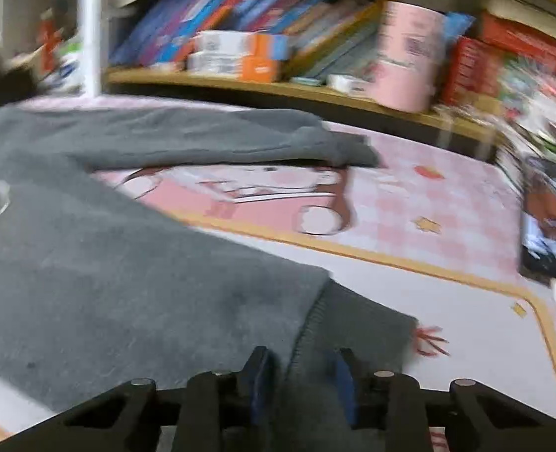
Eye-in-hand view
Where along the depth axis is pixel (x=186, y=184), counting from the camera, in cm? 32.0 cm
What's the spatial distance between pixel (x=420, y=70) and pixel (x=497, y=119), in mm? 151 mm
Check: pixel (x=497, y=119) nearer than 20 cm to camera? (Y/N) N
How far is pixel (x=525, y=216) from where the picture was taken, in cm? 27.8 cm
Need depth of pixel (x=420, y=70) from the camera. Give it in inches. 18.5 in
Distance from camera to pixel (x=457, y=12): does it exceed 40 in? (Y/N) N
